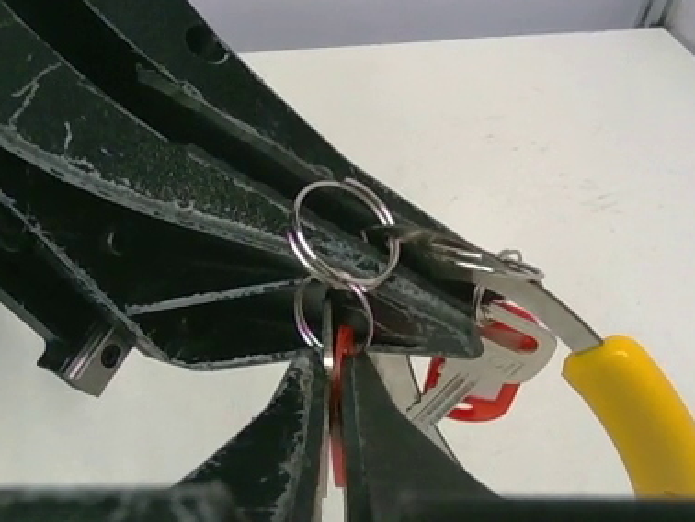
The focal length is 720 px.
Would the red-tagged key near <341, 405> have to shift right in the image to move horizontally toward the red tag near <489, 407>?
yes
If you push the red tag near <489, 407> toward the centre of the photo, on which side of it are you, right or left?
right
